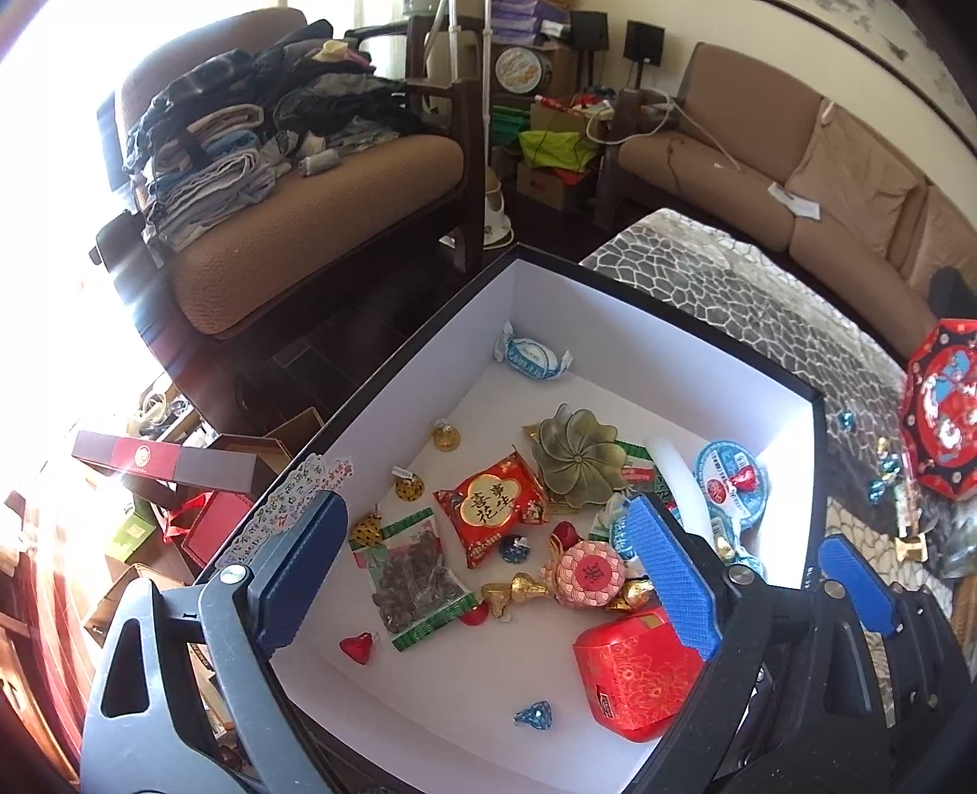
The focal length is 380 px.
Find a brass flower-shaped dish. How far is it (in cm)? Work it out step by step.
Location: (574, 458)
Endpoints: (563, 404), (594, 504)
Span in pixels = sqrt((594 - 563)^2 + (504 - 404)^2) = 105 px
Physical span: about 8.2 cm
Depth = focal length * physical span / span in pixels = 380 * 8.2 / 105 = 29.7 cm
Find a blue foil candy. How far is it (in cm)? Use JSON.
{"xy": [533, 715], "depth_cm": 17.3}
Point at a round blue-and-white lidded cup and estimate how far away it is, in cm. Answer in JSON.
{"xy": [733, 483], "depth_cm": 23.9}
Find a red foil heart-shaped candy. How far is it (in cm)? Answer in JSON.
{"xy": [358, 646], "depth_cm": 19.7}
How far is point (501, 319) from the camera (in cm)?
32.5
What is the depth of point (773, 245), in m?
0.822
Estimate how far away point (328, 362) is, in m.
0.870
